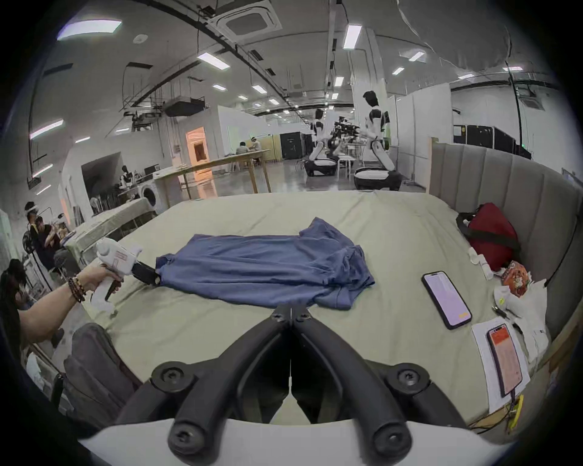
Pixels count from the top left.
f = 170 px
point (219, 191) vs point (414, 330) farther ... point (219, 191)
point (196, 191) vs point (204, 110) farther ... point (204, 110)
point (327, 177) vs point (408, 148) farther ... point (327, 177)
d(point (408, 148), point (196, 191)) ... 5.63 m
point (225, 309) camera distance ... 0.33 m
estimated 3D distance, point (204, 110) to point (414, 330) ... 8.52 m
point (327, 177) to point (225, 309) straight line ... 3.68 m
